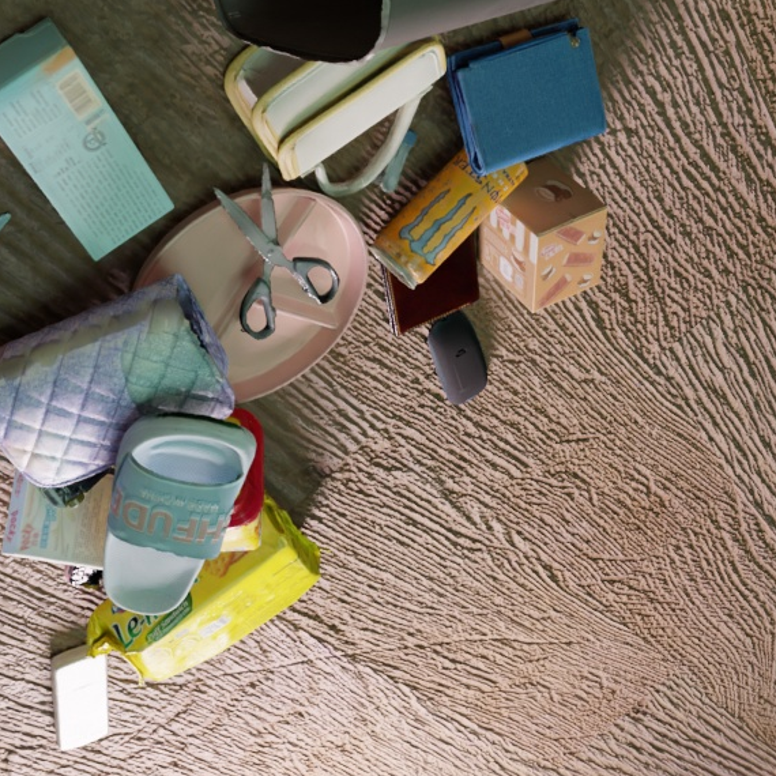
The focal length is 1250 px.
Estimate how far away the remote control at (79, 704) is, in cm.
132.1
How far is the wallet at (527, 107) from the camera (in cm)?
105.1
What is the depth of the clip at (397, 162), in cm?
106.9
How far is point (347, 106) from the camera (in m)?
0.96
